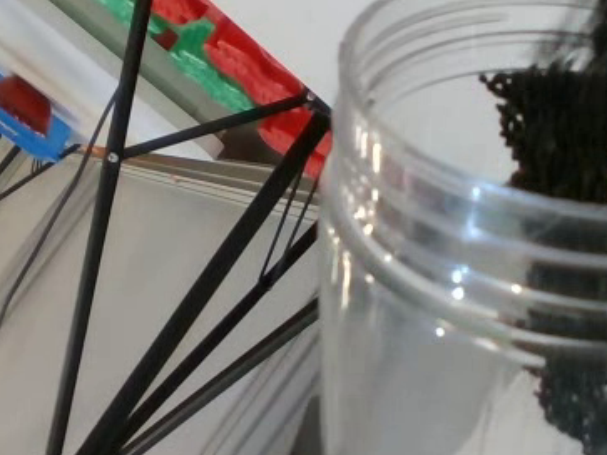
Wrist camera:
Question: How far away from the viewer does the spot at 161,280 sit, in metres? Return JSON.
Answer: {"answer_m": 2.00}

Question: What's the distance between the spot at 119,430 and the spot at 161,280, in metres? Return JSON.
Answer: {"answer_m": 1.08}

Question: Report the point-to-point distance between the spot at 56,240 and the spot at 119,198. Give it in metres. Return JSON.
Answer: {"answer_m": 0.44}

